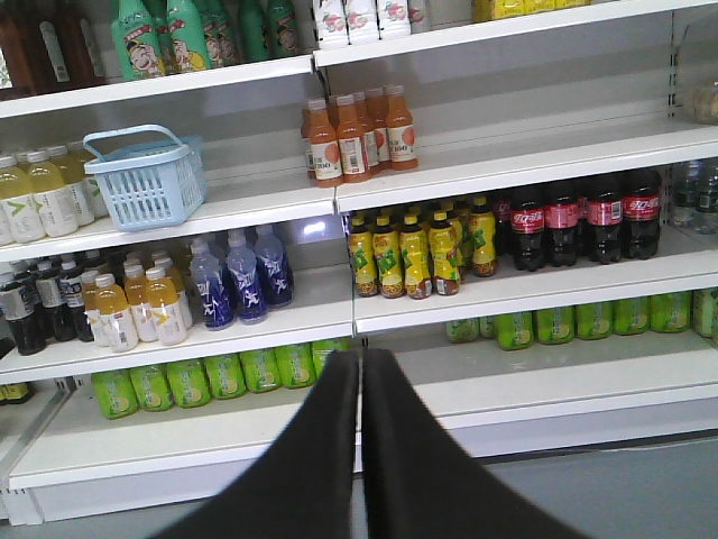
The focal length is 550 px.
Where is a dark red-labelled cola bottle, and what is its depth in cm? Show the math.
Position in the image: (527, 201)
Opposite edges: (512, 228), (543, 228)
Span in pixels = 543 − 512 = 31 px
Physical span ≈ 7.3 cm
Depth = focal length × physical span / span in pixels = 550 × 7.3 / 31 = 129.5 cm
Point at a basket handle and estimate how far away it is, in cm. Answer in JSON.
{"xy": [91, 137], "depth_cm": 110.7}
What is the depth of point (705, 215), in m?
1.455
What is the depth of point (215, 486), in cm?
139.4
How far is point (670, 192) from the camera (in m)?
1.530
